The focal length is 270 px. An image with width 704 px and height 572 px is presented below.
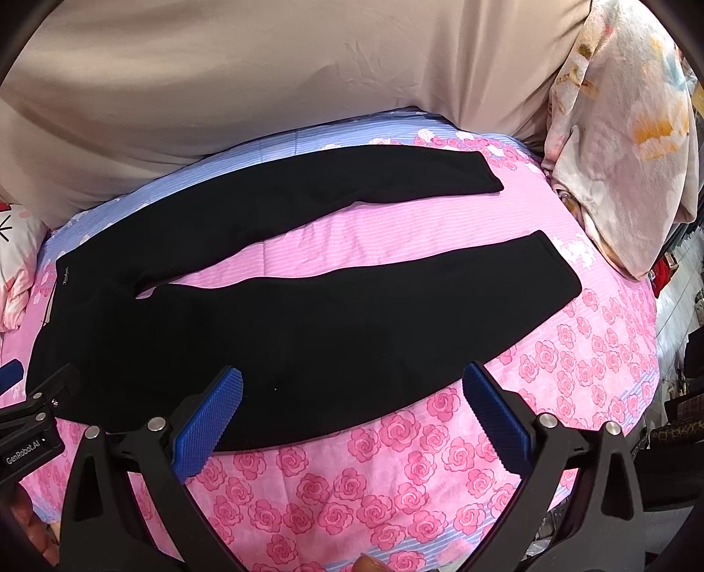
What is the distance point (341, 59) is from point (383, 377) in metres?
0.457

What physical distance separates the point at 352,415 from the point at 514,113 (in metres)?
0.631

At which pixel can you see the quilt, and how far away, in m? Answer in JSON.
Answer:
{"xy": [440, 462], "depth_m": 0.192}

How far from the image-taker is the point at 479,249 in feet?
1.020

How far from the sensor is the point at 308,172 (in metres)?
0.387

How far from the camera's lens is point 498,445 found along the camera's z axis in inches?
2.74

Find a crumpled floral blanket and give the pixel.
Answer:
(625, 145)

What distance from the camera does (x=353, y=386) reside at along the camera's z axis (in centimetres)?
23.3

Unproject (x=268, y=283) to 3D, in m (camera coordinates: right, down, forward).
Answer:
(-0.096, -0.003, 0.299)

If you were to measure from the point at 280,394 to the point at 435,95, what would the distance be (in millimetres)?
548

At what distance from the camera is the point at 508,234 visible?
331 mm

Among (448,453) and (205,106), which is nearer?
(448,453)

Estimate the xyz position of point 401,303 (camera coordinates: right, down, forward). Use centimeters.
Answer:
(5.2, 1.9, 27.9)

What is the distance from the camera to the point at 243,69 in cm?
29.6

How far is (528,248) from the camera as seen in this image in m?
0.310

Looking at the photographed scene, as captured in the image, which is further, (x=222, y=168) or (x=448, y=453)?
(x=222, y=168)

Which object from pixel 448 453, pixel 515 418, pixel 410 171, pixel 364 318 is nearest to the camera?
pixel 515 418

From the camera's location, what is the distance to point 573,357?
228 millimetres

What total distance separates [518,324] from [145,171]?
73.0cm
